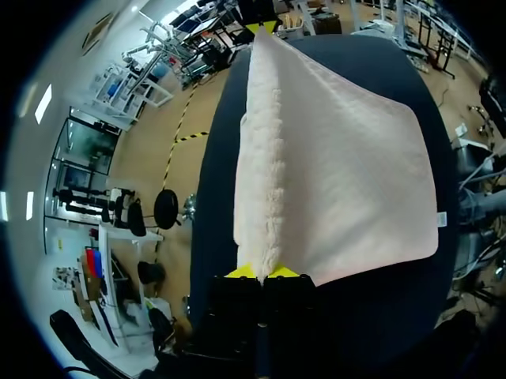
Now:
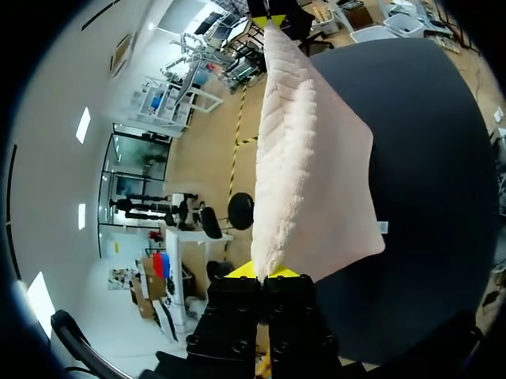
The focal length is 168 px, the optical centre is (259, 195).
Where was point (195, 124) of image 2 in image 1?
[144, 118]
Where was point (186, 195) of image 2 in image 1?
[123, 191]
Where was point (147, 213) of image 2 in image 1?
[86, 207]
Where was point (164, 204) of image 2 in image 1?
[103, 198]
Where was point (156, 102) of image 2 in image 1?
[112, 89]
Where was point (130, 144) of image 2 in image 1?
[81, 132]
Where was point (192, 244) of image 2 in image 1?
[127, 243]
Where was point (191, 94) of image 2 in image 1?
[147, 86]
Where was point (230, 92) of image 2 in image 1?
[181, 88]
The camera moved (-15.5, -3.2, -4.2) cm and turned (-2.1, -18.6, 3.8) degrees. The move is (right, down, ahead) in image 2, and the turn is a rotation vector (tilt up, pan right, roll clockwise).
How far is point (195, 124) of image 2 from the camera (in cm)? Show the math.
In image 1: (144, 118)
Lens distortion: too large to triangulate
Depth ≈ 304.7 cm
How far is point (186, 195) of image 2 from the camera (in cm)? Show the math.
In image 1: (123, 191)
Lens distortion: too large to triangulate
Depth ≈ 256.9 cm
